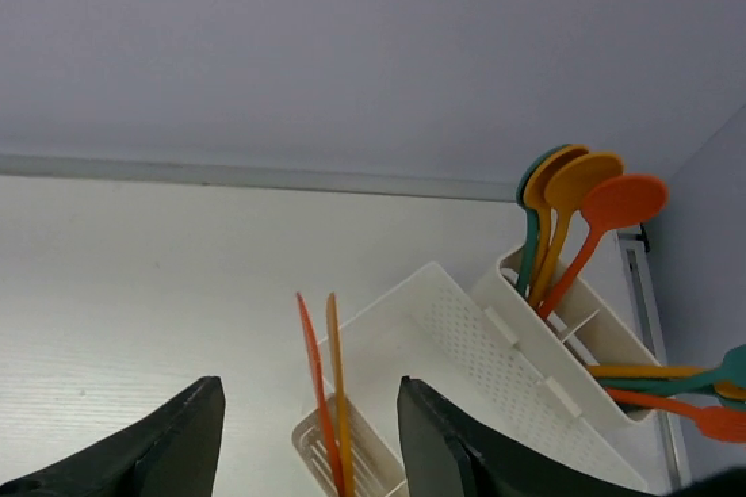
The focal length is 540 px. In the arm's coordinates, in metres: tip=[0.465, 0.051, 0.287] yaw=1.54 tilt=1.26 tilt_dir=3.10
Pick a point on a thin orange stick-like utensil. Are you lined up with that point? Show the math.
Thin orange stick-like utensil: pixel (344, 431)
Where the gripper would land if lowered vertically: (301, 469)
Gap right in the picture ≈ 0.024 m
Gap up in the picture ≈ 0.022 m
Picture right, in the arm's axes = (cos(yaw), sin(yaw)) = (cos(1.54), sin(1.54)) = (0.031, 1.000)
Picture up, in the arm's axes = (-sin(yaw), cos(yaw)) = (-1.000, 0.031)
Move = gap right * picture right + gap up * picture up = 0.024 * (0.031, 1.000) + 0.022 * (-1.000, 0.031) = (-0.021, 0.025) m
Goal = tip + move = (0.465, 0.051) + (-0.021, 0.025) = (0.444, 0.076) m
Distance to move = sqrt((-0.021)^2 + 0.025^2) = 0.033 m
Lined up (within 0.02 m)? 0.033 >= 0.02, so no
